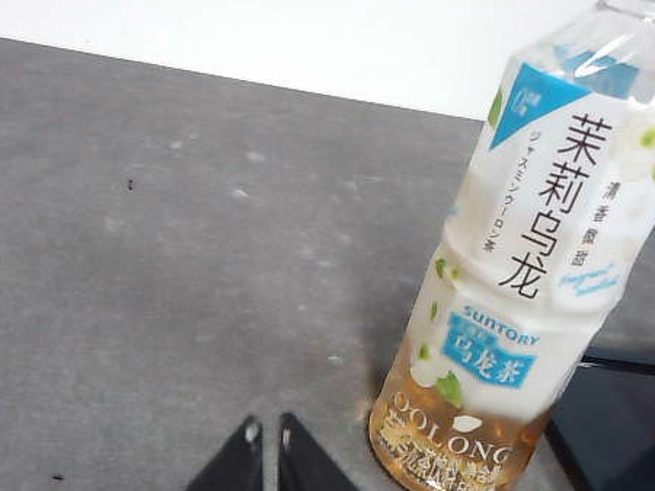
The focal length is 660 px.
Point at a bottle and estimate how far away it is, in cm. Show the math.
Location: (529, 230)
Edges: (467, 167), (642, 247)
Span in the image = √((642 − 467)² + (247 − 167)²) = 192 px
Physical span ≈ 5.9 cm
Depth = focal length × physical span / span in the image = 660 × 5.9 / 192 = 20.3 cm
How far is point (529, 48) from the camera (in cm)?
20.3
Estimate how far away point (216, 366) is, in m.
0.316
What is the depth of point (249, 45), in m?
0.686
